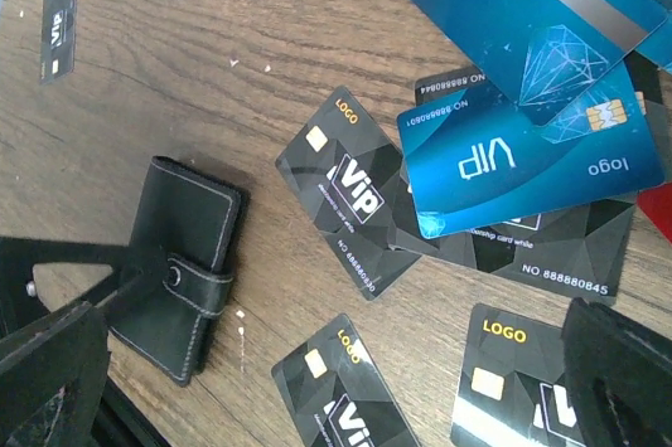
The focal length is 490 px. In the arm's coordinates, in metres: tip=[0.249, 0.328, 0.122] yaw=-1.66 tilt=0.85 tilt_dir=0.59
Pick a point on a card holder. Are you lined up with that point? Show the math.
Card holder: at (191, 212)
Spot straight below the gripper: (502, 293)
Gap right in the picture ≈ -0.156 m
Gap up in the picture ≈ 0.035 m
Picture right, in the arm's axes = (cos(yaw), sin(yaw)) = (cos(-1.66), sin(-1.66)) = (-0.089, -0.996)
Picture up, in the arm's axes = (-sin(yaw), cos(yaw)) = (0.996, -0.089)
Move = gap right × picture right + gap up × picture up = -0.156 × (-0.089, -0.996) + 0.035 × (0.996, -0.089) = (0.049, 0.152) m
Target = tip + move = (0.249, 0.328) + (0.049, 0.152) = (0.298, 0.480) m
Length of the move = √(0.049² + 0.152²) = 0.160 m
Lined up (within 0.02 m)? 0.160 ≥ 0.02, so no
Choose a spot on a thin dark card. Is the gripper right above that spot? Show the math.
Thin dark card: at (342, 164)
Spot straight below the gripper: (502, 293)
Gap right in the picture ≈ -0.068 m
Gap up in the picture ≈ 0.054 m
Picture right, in the arm's axes = (cos(yaw), sin(yaw)) = (cos(-1.66), sin(-1.66)) = (-0.089, -0.996)
Picture up, in the arm's axes = (-sin(yaw), cos(yaw)) = (0.996, -0.089)
Move = gap right × picture right + gap up × picture up = -0.068 × (-0.089, -0.996) + 0.054 × (0.996, -0.089) = (0.060, 0.063) m
Target = tip + move = (0.249, 0.328) + (0.060, 0.063) = (0.309, 0.391) m
Length of the move = √(0.060² + 0.063²) = 0.087 m
Lined up (within 0.02 m)? 0.087 ≥ 0.02, so no
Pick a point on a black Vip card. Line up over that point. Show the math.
Black Vip card: at (344, 412)
Spot straight below the gripper: (502, 293)
Gap right in the picture ≈ -0.071 m
Gap up in the picture ≈ -0.053 m
Picture right, in the arm's axes = (cos(yaw), sin(yaw)) = (cos(-1.66), sin(-1.66)) = (-0.089, -0.996)
Picture up, in the arm's axes = (-sin(yaw), cos(yaw)) = (0.996, -0.089)
Move = gap right × picture right + gap up × picture up = -0.071 × (-0.089, -0.996) + (-0.053) × (0.996, -0.089) = (-0.046, 0.075) m
Target = tip + move = (0.249, 0.328) + (-0.046, 0.075) = (0.203, 0.403) m
Length of the move = √((-0.046)² + 0.075²) = 0.088 m
Lined up already (within 0.02 m)? 0.088 ≥ 0.02, so no
